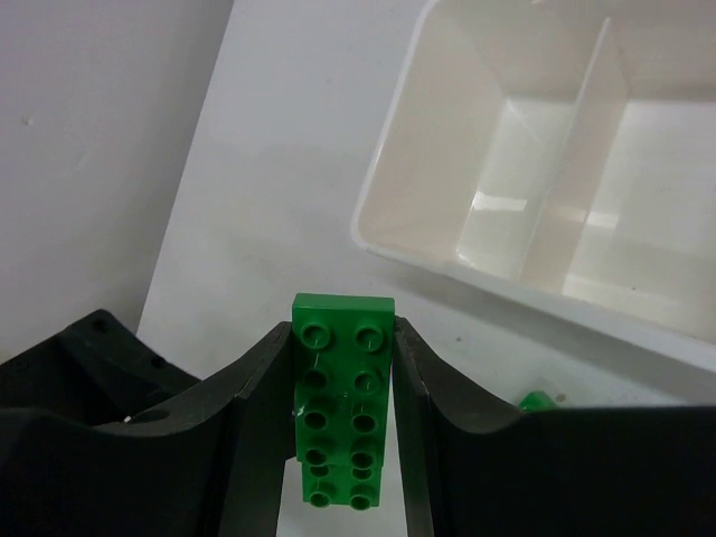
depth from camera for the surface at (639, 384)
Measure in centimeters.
22.1 centimeters
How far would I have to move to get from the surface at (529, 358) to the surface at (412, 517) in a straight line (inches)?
7.4 inches
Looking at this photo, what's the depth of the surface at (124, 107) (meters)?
0.584 meters
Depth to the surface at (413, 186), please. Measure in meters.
0.259 meters
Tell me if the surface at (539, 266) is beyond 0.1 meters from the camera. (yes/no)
Yes
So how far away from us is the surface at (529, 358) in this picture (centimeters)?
25.8 centimeters
